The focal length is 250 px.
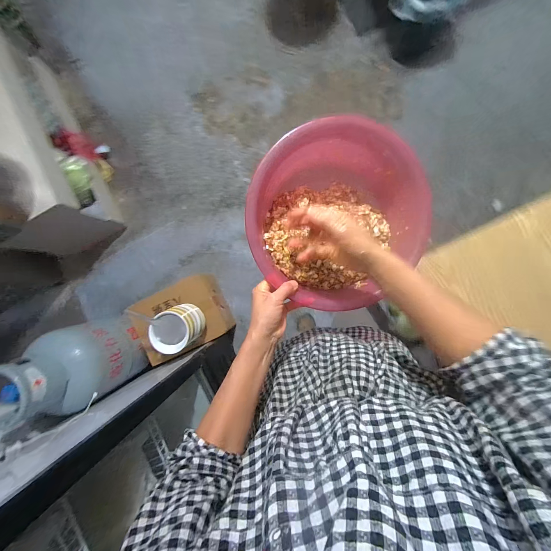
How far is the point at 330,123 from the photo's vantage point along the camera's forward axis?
41.2 centimetres

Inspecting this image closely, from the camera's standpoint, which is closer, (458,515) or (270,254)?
(458,515)

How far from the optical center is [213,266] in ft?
4.627

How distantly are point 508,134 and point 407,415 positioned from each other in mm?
1748

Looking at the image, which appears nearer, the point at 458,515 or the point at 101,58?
the point at 458,515

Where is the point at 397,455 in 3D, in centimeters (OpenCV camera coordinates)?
(10.5, 15.5, 21.7)

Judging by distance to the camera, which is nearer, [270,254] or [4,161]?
[270,254]

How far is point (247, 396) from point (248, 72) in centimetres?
160.8

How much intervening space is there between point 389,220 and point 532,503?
1.493 feet

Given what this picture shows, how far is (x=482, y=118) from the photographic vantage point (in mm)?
1297

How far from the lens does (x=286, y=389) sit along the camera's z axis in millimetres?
410

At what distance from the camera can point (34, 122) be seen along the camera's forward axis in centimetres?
101.8

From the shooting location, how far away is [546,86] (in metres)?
1.276

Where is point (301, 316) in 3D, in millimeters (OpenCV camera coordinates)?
(137, 212, 1314)

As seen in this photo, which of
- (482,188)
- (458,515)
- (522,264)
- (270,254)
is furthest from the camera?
(482,188)

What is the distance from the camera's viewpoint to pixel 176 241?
54.63 inches

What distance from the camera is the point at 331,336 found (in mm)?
466

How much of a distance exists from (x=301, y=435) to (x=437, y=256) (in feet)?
1.705

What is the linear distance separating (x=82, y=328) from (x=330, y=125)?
116.4 cm

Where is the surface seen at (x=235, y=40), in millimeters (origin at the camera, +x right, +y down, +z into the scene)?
(-206, -1209, 1303)

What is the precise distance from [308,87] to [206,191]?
79.3cm

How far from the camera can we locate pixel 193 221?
4.525 feet

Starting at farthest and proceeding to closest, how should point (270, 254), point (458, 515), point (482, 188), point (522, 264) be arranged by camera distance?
point (482, 188) > point (522, 264) > point (270, 254) > point (458, 515)
